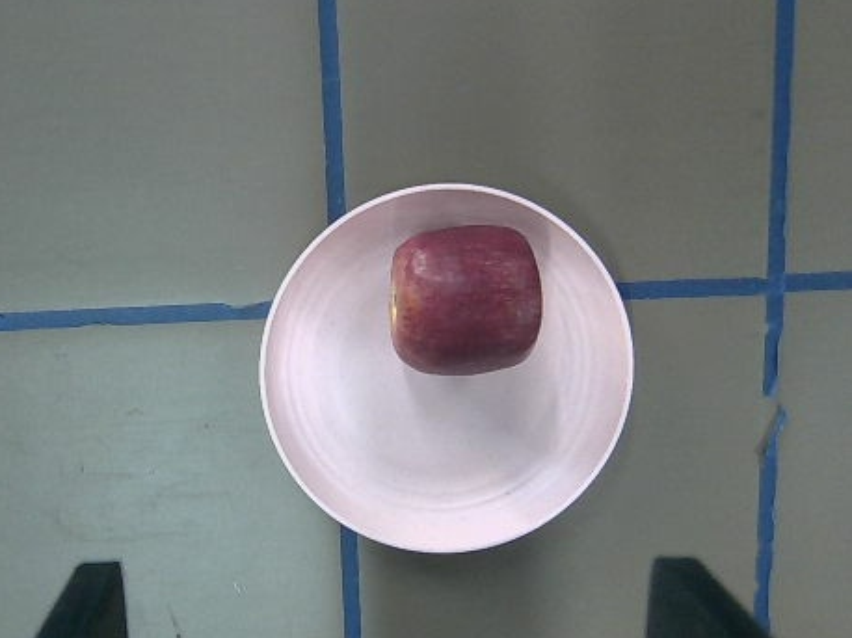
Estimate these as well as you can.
Given the fingertips' 13 centimeters straight-line range, does the plate at pixel <428, 464> lie in range? (Y/N)
N

is the apple on the right or left of the robot hand in this shot?
Right

Toward the apple, does the plate at pixel <428, 464> need to move up or down in the image?
Up

